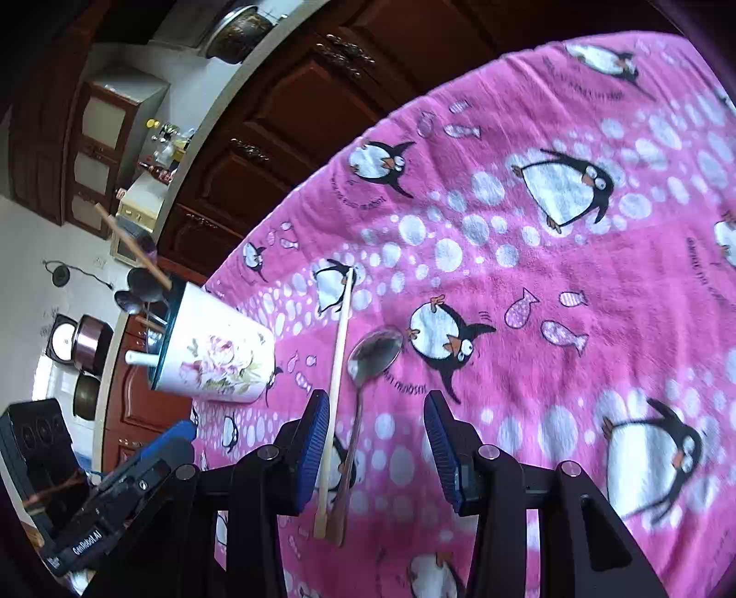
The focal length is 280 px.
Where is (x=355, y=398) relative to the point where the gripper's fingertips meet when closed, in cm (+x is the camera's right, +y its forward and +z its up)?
(-1.1, 5.1, -1.0)

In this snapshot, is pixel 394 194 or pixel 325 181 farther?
pixel 325 181

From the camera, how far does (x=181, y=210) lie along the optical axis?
0.873 m

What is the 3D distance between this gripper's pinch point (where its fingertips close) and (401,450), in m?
0.037

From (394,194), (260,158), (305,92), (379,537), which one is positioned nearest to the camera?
(379,537)

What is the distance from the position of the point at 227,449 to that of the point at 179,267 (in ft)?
4.045

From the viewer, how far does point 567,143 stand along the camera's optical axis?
10.6cm

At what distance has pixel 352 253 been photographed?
8.98 inches

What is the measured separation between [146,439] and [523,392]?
128.3 cm

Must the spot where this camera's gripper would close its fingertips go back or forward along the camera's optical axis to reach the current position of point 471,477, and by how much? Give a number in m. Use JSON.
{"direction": "back", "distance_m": 0.061}

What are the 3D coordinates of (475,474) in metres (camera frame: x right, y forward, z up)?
(0.030, 0.069, -0.042)

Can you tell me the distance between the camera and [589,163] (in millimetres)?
101

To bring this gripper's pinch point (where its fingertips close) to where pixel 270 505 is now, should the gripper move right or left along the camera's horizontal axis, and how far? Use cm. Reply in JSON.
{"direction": "left", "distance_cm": 2.7}

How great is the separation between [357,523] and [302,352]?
0.147 meters

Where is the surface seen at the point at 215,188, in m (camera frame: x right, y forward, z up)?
(-0.557, 0.822, 0.497)

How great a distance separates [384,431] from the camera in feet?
0.513

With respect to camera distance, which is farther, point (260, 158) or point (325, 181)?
point (260, 158)

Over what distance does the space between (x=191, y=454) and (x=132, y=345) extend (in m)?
1.184

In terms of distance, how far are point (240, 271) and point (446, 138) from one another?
0.285 m

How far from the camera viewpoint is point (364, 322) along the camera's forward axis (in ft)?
0.660

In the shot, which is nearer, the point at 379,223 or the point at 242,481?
the point at 242,481

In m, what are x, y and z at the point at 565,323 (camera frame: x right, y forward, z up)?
(0.087, 0.106, 0.002)

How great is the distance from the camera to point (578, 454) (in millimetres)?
83

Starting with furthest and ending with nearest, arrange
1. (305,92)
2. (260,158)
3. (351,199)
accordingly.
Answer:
(260,158), (305,92), (351,199)

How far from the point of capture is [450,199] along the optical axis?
166 mm

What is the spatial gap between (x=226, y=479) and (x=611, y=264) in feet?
0.569

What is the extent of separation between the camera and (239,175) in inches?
31.21
